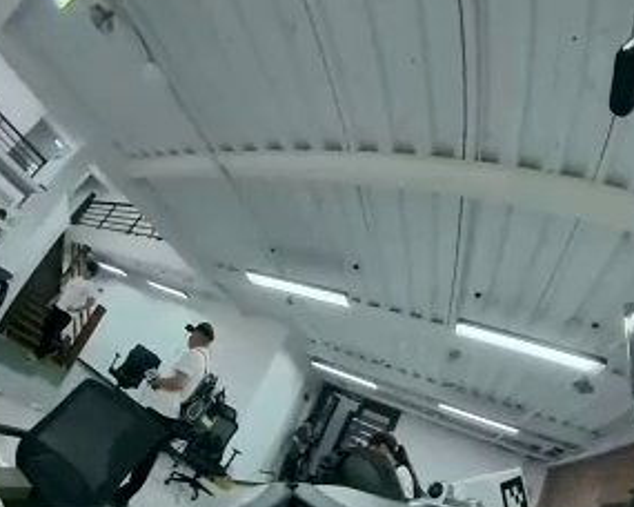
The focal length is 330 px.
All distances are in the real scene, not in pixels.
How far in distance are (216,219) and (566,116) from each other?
134.08 inches

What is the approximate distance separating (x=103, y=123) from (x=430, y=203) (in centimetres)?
329.2

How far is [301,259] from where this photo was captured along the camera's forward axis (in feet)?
12.49

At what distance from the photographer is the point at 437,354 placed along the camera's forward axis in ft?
13.52

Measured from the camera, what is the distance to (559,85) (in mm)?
1371

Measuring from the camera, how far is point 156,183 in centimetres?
376.1

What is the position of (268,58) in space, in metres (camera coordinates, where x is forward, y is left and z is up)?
(1.965, 0.278, 1.197)

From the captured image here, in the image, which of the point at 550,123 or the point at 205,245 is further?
the point at 205,245

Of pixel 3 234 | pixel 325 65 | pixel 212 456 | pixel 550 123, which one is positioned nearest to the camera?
pixel 550 123

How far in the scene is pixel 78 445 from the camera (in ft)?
3.12

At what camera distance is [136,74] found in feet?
7.97

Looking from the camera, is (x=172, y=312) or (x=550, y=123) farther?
(x=172, y=312)

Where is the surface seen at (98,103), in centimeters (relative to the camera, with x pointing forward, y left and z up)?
(289.1, 208.3, 156.3)

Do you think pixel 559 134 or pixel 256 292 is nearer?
pixel 559 134

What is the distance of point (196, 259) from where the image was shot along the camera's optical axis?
4843mm

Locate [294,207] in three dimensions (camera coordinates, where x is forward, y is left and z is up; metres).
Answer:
(3.090, 0.199, 0.419)

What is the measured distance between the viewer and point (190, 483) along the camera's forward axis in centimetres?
322.6

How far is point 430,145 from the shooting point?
2.00 m

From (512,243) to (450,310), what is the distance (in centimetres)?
119.0

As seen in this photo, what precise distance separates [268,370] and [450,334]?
287.6 centimetres

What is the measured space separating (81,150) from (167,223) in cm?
146.9

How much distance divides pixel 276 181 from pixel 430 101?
1484 mm

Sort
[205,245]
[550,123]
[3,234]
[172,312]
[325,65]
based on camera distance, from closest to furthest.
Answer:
1. [550,123]
2. [325,65]
3. [3,234]
4. [205,245]
5. [172,312]
